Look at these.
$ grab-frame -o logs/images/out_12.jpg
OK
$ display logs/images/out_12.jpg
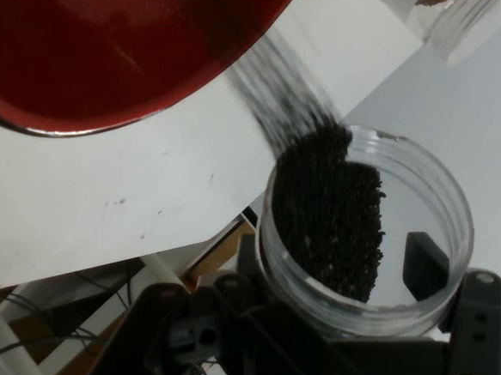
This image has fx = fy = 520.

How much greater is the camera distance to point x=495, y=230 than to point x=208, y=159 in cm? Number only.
44.4
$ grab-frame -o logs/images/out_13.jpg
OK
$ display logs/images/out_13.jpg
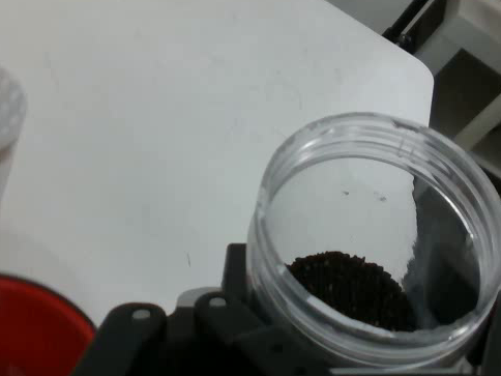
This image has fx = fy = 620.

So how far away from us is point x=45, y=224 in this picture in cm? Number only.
47.1
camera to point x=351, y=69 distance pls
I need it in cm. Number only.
76.9
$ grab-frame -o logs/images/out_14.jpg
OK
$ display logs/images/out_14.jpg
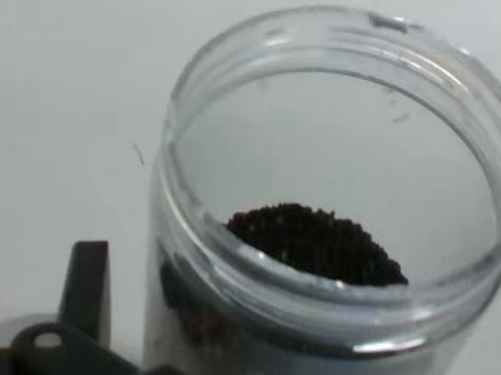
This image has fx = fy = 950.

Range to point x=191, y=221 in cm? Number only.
15.3
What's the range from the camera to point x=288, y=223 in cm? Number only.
21.2
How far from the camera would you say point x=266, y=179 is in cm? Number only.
20.2
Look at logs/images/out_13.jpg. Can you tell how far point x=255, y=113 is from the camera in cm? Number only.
64.8
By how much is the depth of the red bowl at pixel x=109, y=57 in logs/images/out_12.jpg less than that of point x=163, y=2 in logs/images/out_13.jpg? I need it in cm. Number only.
46.1
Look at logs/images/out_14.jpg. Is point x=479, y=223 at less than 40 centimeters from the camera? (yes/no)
Yes
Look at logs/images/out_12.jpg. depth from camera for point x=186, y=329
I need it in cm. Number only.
13.4
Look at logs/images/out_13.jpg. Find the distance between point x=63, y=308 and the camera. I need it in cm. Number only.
37.9
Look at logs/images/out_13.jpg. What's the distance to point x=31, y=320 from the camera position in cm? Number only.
38.4
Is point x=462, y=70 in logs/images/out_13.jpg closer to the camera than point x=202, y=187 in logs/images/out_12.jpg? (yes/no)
No
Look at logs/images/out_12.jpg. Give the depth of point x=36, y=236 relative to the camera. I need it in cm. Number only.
41.2
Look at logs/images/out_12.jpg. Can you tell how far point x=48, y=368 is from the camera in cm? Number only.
137.5
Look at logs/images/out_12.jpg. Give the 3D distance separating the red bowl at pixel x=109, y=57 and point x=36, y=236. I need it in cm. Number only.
24.1
